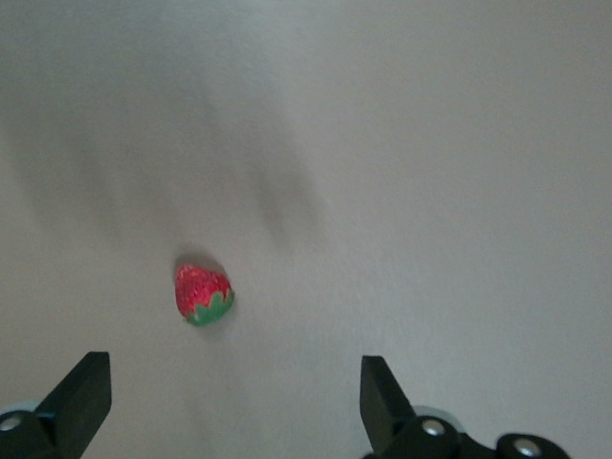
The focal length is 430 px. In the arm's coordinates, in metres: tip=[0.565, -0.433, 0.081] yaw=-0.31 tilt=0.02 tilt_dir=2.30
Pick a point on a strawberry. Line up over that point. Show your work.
Strawberry: at (205, 293)
Where the gripper would land: (247, 313)
Offset right in the picture: about -0.020 m
Offset up in the picture: about 0.020 m
Picture right, in the arm's axes = (cos(yaw), sin(yaw)) = (cos(-0.31), sin(-0.31)) = (0.952, -0.305)
Picture up, in the arm's axes = (-sin(yaw), cos(yaw)) = (0.305, 0.952)
Move = offset right * picture right + offset up * picture up = -0.020 * (0.952, -0.305) + 0.020 * (0.305, 0.952) = (-0.013, 0.025) m
Goal = tip + move = (0.565, -0.433) + (-0.013, 0.025) = (0.552, -0.408) m
Distance to move = sqrt((-0.013)^2 + 0.025^2) = 0.028 m
Already lined up (within 0.02 m)? 0.028 >= 0.02, so no
